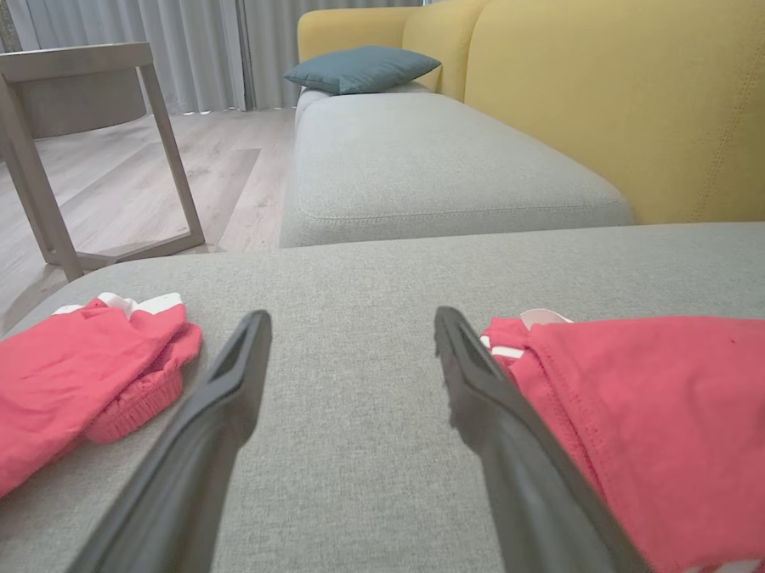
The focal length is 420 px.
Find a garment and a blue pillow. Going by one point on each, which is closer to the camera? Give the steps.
Garment: pixel (76, 379), depth ≈ 24.1 cm
Blue pillow: pixel (367, 69), depth ≈ 157.7 cm
Comparison: 24.1 < 157.7
Closer to the camera: garment
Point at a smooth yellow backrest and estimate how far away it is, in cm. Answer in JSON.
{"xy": [695, 73], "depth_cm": 56.9}
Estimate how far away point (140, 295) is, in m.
0.384
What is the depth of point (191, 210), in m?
1.248
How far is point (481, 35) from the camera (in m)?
1.347
